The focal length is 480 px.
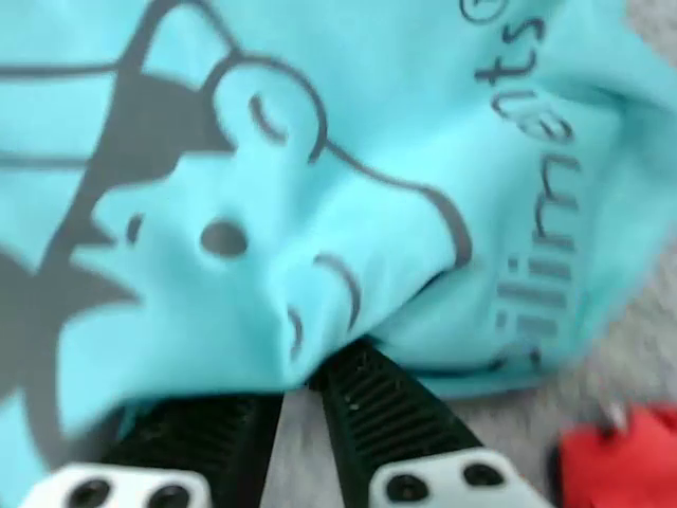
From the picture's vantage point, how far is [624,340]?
146mm

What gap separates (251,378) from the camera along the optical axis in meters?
0.09

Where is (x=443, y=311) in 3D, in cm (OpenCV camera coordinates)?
(2.7, 1.5, 10.8)

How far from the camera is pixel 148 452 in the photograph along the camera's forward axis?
0.08m

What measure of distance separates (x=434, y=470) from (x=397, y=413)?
0.055 ft

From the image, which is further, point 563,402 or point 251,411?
point 563,402

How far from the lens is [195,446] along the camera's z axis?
84 millimetres

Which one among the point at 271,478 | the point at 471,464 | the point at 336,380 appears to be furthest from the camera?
the point at 271,478

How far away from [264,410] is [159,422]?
2.1cm

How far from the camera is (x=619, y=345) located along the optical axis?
0.479 ft

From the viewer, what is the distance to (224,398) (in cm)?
9.6

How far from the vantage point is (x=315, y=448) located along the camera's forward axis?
139mm

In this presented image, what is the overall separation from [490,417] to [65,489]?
11.4cm

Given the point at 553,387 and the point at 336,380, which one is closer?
the point at 336,380

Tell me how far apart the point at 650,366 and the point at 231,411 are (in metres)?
0.13

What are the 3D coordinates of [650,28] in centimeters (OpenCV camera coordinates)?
(10.4, -7.0, 15.3)

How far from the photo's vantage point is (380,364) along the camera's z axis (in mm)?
106
